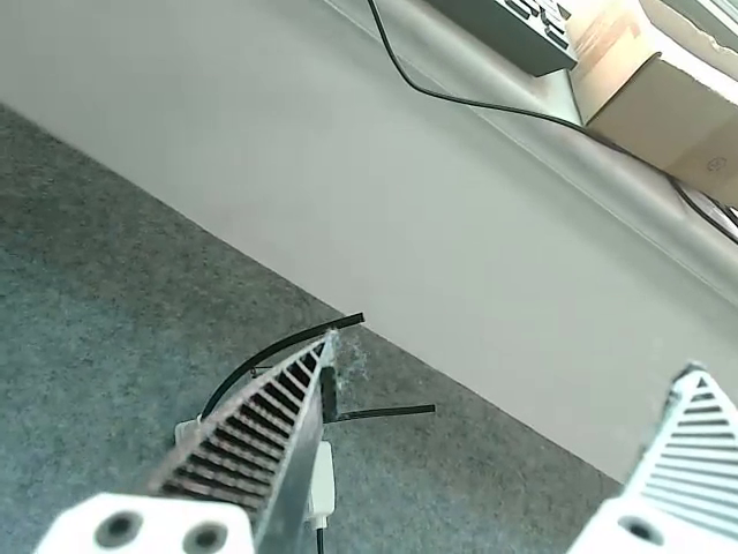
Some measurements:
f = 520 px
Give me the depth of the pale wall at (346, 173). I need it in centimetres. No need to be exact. 38 centimetres
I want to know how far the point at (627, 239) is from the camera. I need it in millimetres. 340 millimetres
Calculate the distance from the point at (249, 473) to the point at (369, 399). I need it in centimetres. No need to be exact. 37 centimetres
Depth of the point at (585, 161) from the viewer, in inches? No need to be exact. 12 inches
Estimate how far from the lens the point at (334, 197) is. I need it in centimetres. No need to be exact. 40 centimetres
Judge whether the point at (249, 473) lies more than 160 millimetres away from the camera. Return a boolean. false
